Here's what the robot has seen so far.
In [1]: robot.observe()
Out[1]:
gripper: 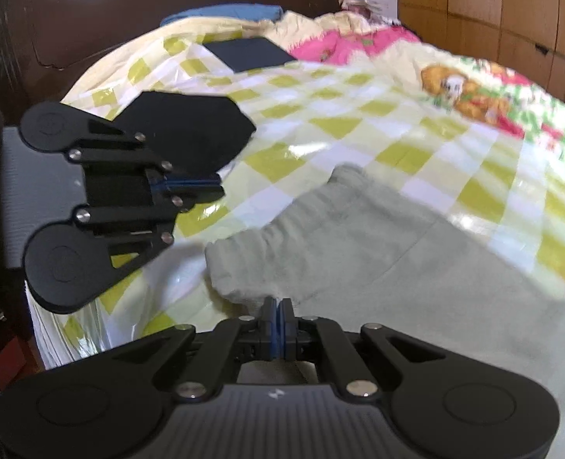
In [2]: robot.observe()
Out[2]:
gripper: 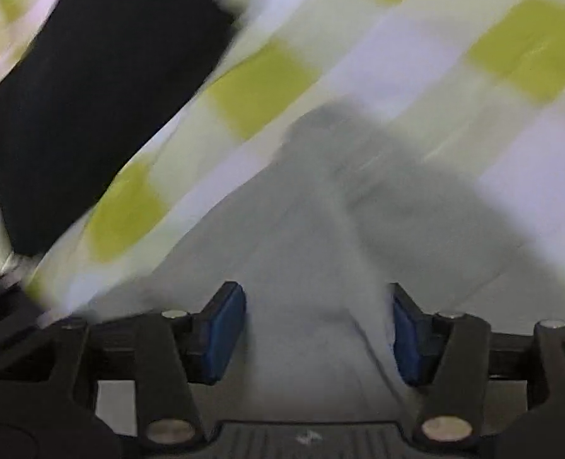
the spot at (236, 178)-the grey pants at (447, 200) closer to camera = the grey pants at (447, 200)
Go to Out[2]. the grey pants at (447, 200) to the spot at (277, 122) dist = 0.12 m
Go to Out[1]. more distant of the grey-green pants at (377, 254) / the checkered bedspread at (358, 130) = the checkered bedspread
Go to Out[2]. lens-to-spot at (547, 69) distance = 0.17 m
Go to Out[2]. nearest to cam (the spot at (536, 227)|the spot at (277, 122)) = the spot at (536, 227)
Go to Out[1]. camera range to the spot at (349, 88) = 0.51 m
